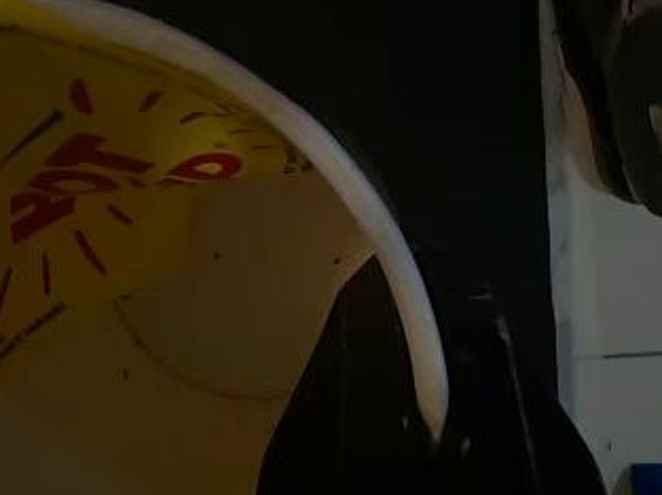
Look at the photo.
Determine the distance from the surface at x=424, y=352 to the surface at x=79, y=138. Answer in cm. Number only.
5.1
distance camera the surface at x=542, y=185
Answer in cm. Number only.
63.0
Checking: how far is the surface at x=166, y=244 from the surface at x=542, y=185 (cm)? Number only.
52.8
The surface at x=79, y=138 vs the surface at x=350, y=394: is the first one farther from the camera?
yes
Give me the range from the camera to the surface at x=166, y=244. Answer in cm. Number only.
13.7
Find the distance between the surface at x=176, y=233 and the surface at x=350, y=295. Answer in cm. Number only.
6.3
